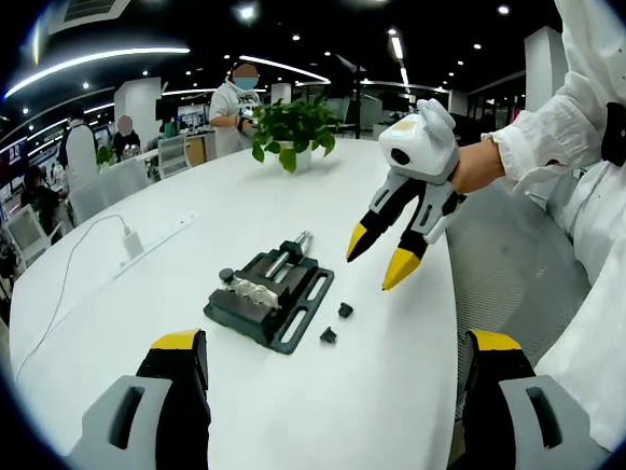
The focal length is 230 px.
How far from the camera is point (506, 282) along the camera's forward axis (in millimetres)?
224

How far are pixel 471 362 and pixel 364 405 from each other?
148mm

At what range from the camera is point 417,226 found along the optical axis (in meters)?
0.22

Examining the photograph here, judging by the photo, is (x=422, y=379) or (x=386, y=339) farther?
(x=386, y=339)

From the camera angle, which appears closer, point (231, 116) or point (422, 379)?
point (422, 379)

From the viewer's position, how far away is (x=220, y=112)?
137.5cm

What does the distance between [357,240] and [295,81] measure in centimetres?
618.4

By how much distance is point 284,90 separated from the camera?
195.16 inches

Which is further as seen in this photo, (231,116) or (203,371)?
(231,116)

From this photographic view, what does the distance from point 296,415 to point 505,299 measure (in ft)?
0.94

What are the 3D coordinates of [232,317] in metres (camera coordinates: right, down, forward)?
(-0.092, 0.091, 0.232)

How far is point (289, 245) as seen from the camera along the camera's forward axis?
1.093 ft

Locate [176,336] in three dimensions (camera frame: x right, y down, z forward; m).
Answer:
(-0.066, 0.048, 0.086)

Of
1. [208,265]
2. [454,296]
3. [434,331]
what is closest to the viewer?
[434,331]

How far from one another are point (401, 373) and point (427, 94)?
6195mm

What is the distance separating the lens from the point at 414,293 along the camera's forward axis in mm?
296

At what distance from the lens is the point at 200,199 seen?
25.42 inches

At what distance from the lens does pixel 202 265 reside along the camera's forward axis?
365mm

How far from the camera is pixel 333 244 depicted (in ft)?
1.37

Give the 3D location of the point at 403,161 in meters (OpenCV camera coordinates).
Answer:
(0.092, -0.077, 0.213)

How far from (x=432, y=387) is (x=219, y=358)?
23.4 cm

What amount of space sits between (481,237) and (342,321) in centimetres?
28.6

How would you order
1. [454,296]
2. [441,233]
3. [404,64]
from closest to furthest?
[441,233], [454,296], [404,64]
